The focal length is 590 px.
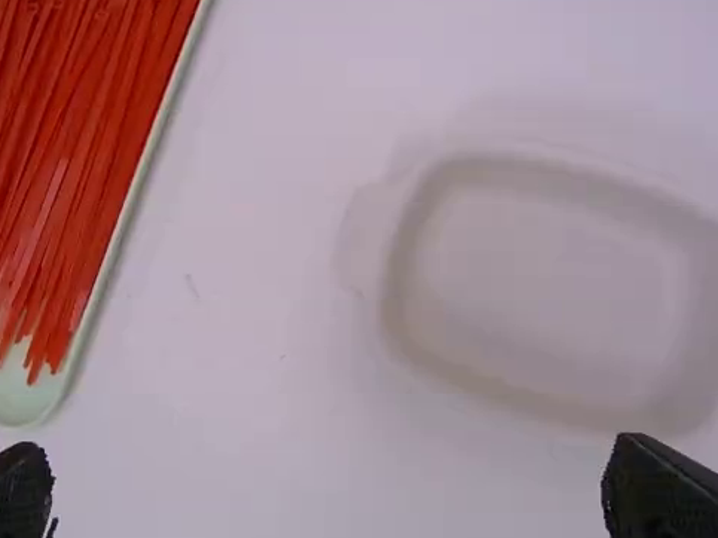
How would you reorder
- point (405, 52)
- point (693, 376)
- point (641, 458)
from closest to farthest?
point (641, 458) → point (693, 376) → point (405, 52)

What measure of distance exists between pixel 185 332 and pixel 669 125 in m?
0.32

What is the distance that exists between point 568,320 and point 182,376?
232 mm

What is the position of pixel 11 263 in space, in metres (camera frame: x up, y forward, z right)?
(0.003, 0.362, -0.224)

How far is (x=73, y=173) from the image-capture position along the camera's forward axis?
362mm

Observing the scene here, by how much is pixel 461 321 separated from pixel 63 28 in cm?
32.1

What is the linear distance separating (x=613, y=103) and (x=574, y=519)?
0.24 m

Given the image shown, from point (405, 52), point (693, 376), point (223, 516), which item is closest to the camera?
point (693, 376)

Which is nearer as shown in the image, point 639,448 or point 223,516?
point 639,448

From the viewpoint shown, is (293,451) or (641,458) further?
(293,451)

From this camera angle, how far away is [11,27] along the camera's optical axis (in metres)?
0.37

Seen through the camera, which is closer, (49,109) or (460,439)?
(460,439)

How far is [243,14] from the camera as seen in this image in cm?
37.6

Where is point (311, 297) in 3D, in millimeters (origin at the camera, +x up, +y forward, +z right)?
(-17, 354, -29)

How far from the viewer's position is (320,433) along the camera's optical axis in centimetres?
34.6

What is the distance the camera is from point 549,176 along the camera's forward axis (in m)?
0.33

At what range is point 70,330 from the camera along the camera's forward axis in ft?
1.16

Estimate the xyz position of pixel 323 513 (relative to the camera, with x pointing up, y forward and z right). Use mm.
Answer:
(-142, 341, -21)

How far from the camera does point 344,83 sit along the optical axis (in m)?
0.37

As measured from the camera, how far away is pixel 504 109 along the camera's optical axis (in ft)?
1.18

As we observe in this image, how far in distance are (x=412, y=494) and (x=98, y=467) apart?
7.52 inches

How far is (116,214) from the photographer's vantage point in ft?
1.18

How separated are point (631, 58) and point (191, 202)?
28.5 centimetres
